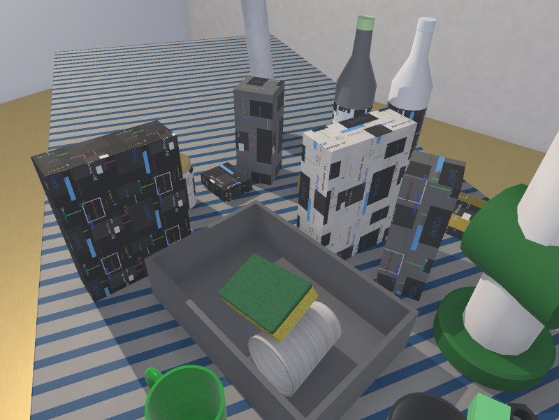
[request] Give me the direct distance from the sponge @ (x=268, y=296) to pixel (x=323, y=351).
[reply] ~0.091 meters
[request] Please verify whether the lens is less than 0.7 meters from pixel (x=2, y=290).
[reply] No
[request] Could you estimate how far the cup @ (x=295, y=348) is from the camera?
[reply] ~0.447 meters
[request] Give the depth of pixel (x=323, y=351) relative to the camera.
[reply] ~0.472 meters
